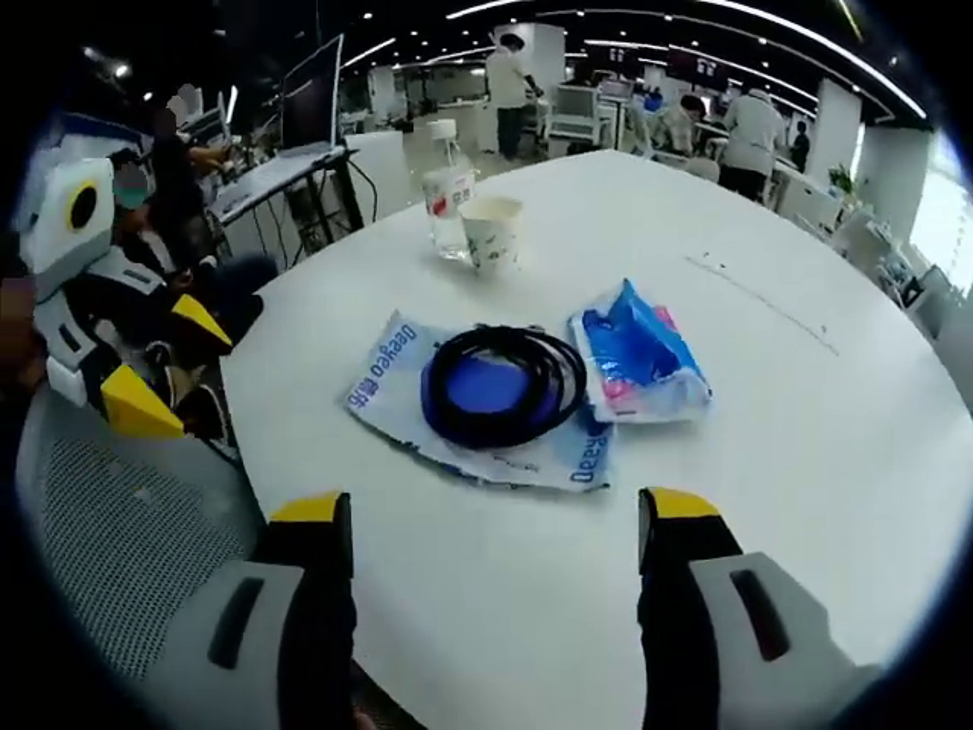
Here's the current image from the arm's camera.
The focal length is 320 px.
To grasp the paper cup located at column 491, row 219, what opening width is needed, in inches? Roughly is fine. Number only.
2
